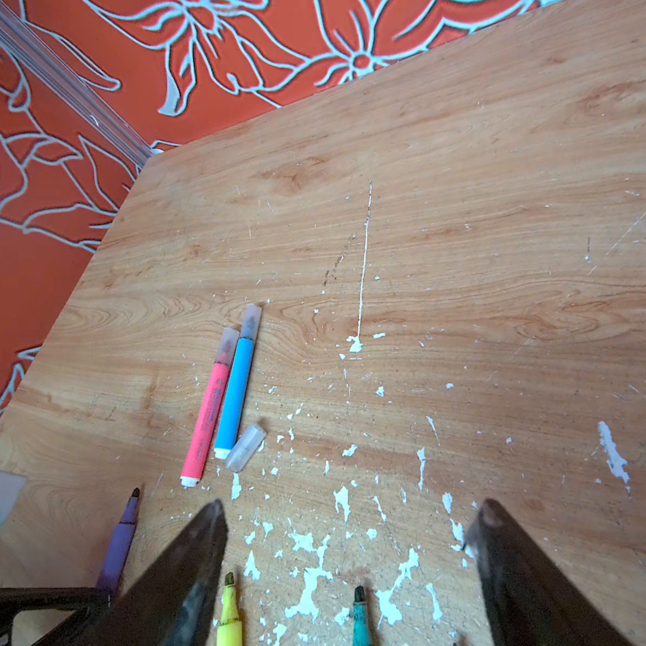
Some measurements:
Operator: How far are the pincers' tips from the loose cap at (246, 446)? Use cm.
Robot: Approximately 21.7cm.
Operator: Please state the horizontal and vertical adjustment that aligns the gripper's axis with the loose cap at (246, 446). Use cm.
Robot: 8.1cm to the left, then 13.1cm down.
